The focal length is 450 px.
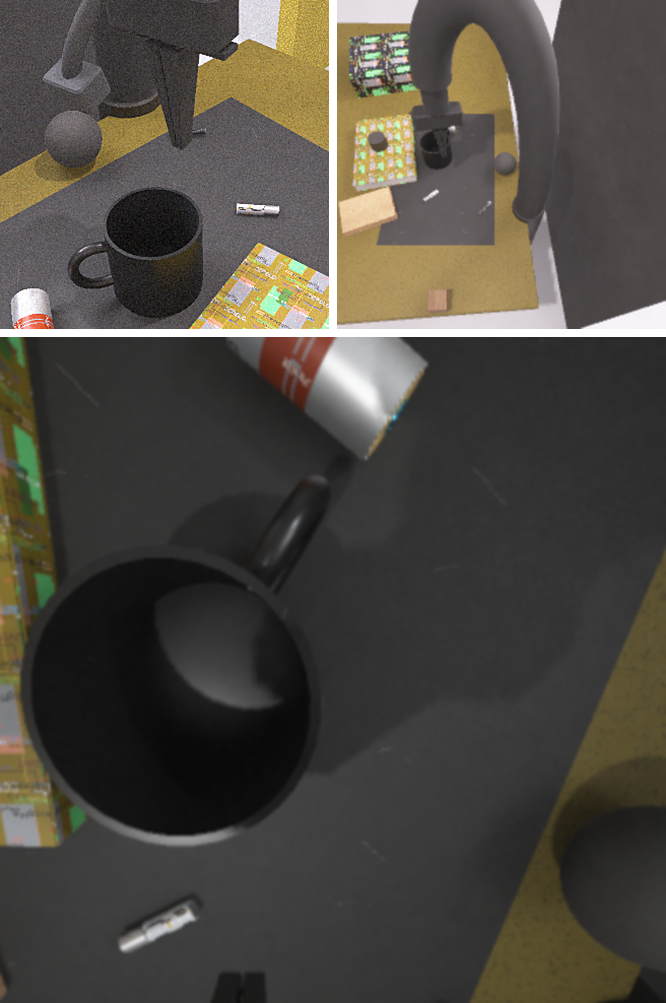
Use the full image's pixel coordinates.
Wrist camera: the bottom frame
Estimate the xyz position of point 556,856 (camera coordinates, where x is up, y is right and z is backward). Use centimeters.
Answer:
(-9.5, 10.9, -22.8)

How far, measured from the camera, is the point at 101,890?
0.670 feet

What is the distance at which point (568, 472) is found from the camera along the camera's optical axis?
0.691ft

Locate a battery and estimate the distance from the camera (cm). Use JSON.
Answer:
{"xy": [159, 926], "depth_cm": 19.9}

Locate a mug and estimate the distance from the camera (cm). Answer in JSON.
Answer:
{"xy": [177, 685], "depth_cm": 19.6}

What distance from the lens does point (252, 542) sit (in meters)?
0.199

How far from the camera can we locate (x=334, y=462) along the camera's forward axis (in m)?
0.200

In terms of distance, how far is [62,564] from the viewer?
19.1 centimetres

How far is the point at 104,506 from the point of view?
0.628 ft

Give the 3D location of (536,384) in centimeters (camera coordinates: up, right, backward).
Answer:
(10.3, 7.3, -20.6)

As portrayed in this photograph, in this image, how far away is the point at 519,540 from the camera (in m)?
0.211

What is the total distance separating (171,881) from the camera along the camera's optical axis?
20.8 cm

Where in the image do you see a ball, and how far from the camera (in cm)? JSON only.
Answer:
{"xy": [665, 890], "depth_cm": 16.8}
